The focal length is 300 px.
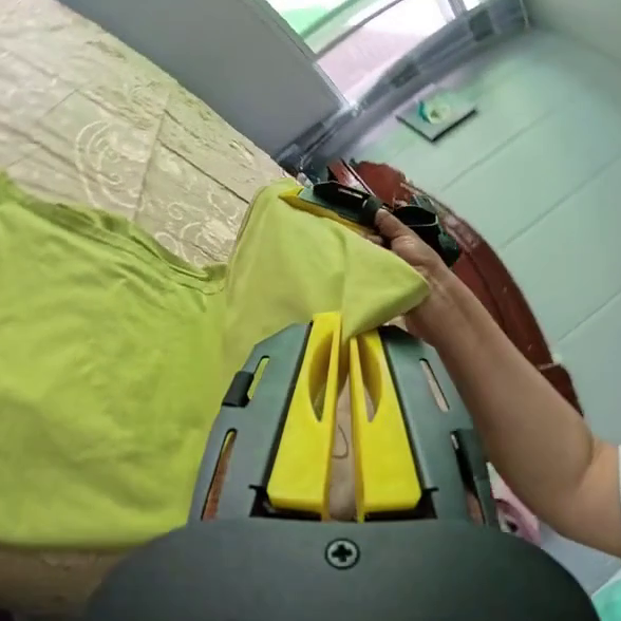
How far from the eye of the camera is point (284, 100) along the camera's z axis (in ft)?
7.49

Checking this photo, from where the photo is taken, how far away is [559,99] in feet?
4.85

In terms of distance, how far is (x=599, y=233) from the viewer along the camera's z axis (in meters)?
1.19

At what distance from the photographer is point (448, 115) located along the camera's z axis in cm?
208.3

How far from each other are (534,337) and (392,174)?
1.63m

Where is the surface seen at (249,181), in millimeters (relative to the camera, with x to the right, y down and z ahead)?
(-269, -556, 1220)

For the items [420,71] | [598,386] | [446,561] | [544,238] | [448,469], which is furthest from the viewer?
[420,71]

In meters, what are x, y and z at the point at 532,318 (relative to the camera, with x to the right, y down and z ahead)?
(1.115, 0.029, 1.242)

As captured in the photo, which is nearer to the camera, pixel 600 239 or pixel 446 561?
pixel 446 561

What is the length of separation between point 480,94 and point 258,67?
1.90 meters

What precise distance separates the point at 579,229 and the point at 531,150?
732 millimetres

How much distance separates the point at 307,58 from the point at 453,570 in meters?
2.96

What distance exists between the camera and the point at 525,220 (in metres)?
1.51

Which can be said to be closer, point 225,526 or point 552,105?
point 225,526

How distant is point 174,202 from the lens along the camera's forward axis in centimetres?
66.1

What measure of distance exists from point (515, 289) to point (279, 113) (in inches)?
93.85

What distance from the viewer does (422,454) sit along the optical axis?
0.07m

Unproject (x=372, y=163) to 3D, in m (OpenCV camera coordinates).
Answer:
(0.509, -1.276, 2.372)

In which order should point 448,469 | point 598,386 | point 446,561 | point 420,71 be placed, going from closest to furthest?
point 446,561
point 448,469
point 598,386
point 420,71

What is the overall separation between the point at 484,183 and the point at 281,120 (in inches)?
71.72

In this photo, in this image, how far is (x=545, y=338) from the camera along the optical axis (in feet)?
3.88

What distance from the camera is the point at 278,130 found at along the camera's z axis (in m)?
2.50

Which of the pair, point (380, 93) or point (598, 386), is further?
point (380, 93)
